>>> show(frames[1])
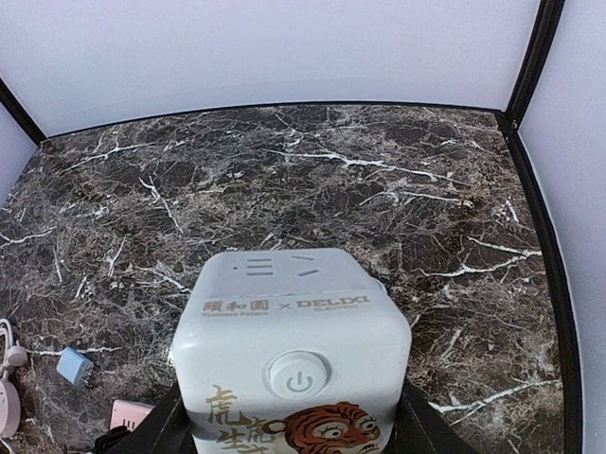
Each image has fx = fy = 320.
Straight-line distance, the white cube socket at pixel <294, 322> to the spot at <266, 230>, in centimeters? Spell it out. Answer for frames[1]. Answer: Thirty-seven centimetres
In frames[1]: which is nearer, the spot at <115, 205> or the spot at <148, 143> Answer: The spot at <115, 205>
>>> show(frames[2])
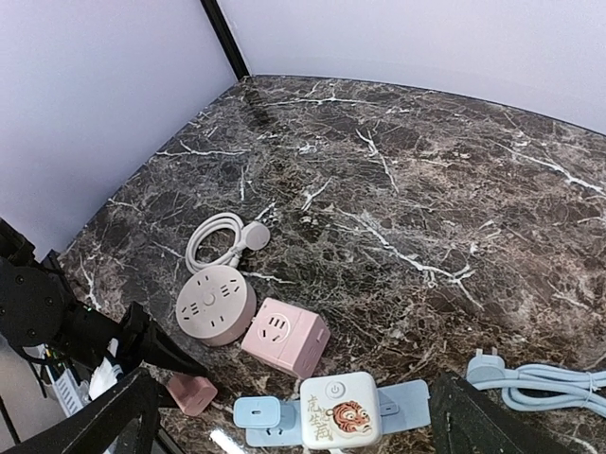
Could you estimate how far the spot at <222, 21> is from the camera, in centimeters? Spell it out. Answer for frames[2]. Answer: Seventy-seven centimetres
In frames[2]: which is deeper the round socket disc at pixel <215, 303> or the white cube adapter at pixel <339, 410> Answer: The round socket disc
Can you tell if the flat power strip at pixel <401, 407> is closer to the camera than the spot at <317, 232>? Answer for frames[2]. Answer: Yes
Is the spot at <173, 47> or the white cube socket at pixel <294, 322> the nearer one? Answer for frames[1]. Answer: The white cube socket at pixel <294, 322>
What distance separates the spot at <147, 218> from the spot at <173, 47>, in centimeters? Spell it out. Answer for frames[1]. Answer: Thirty-two centimetres
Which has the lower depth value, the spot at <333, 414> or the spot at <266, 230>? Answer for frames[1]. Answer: The spot at <333, 414>
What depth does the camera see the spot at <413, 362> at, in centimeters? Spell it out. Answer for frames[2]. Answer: Twenty-nine centimetres
